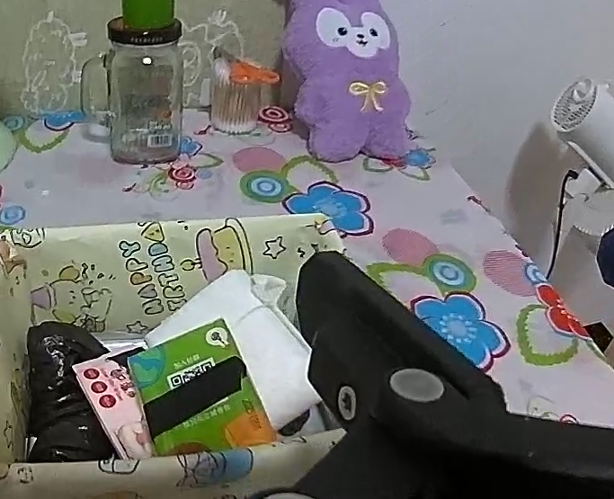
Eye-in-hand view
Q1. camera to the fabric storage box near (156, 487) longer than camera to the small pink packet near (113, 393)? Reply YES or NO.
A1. NO

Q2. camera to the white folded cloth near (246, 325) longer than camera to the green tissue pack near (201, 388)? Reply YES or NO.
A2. YES

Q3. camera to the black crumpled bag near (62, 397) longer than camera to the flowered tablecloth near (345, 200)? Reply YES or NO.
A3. NO

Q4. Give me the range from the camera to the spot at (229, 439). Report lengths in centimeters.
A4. Approximately 23.5 centimeters

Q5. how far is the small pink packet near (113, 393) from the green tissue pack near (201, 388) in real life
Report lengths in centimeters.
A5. Approximately 5.9 centimeters

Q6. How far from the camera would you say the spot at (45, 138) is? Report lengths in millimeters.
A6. Approximately 562 millimeters

